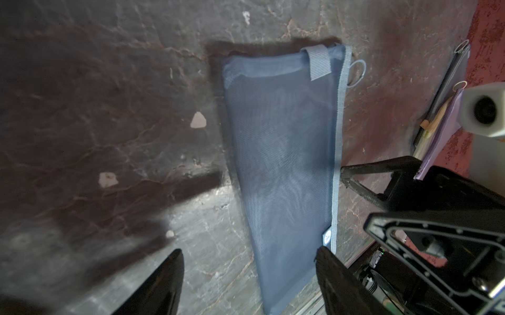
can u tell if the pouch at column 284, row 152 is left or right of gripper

That's right.

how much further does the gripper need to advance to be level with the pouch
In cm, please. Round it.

6 cm along the approach axis.

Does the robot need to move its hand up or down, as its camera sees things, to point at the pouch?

It's up.

